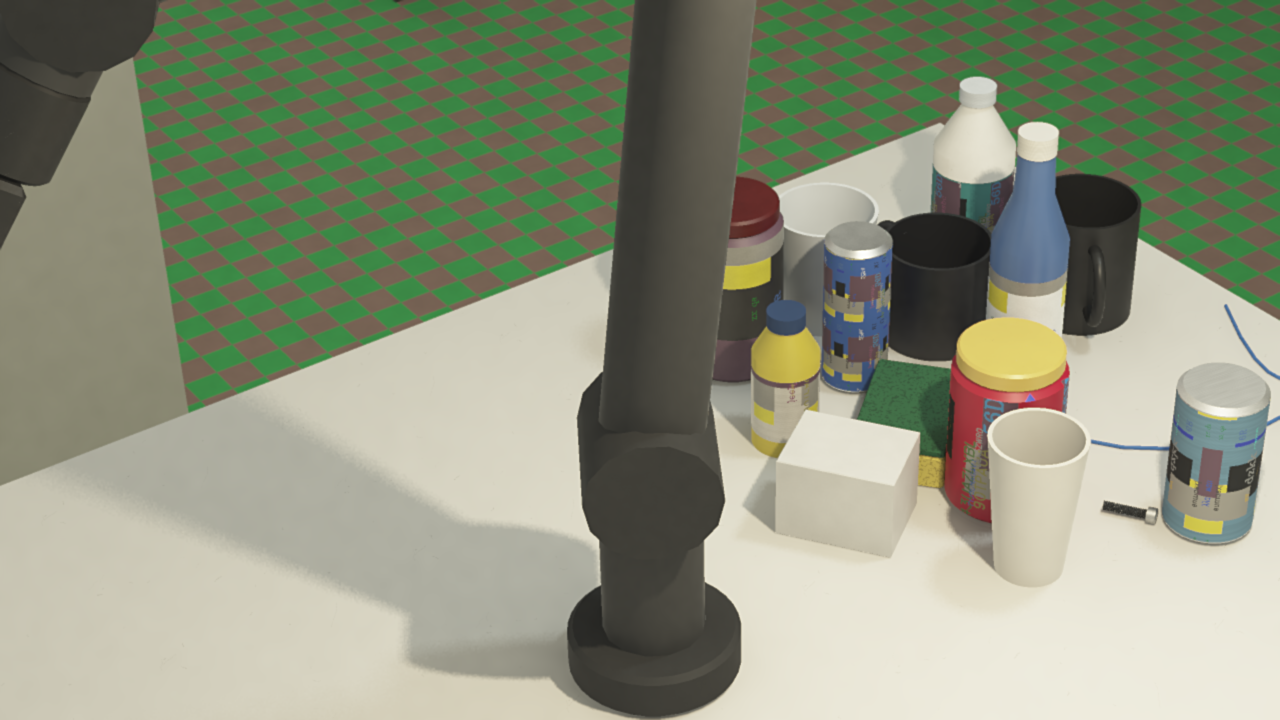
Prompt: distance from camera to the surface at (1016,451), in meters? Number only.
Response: 1.77

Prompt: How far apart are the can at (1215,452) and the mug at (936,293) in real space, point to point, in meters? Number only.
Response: 0.30

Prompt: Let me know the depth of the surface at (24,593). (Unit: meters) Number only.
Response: 1.79

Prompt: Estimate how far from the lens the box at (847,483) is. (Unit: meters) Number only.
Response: 1.78

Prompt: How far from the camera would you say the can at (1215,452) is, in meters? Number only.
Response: 1.75

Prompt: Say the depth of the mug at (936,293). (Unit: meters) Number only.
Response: 1.97

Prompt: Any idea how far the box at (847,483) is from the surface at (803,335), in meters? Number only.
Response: 0.14

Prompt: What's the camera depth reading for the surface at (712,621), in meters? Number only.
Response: 1.69

